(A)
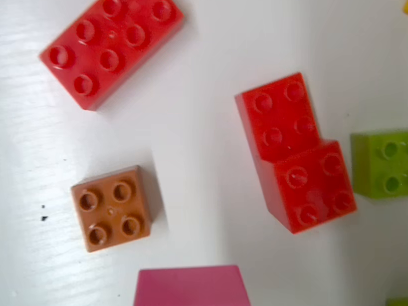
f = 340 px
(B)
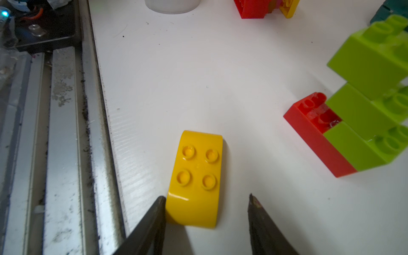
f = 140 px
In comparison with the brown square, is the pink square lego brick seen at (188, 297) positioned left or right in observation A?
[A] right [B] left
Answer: [A] right
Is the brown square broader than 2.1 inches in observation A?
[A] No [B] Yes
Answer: [A] No
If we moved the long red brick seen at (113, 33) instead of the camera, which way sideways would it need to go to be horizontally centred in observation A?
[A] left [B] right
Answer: [B] right
